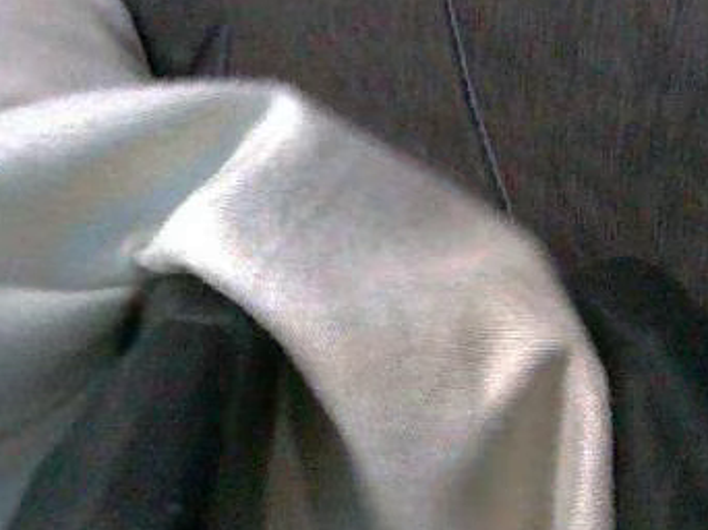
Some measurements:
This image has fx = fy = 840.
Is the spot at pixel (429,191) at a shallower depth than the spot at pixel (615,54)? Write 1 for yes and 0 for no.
1
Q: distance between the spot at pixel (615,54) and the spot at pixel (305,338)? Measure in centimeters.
Looks like 6.9 centimeters.
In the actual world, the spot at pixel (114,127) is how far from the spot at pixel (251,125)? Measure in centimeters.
Roughly 1.4 centimeters in a straight line.
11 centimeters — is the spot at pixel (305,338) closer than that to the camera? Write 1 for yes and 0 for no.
1
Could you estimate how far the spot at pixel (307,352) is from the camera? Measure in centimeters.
About 7.5 centimeters from the camera.
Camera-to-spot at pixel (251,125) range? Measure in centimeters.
Somewhere near 8.7 centimeters.
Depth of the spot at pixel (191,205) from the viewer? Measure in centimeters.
8.1 centimeters from the camera.
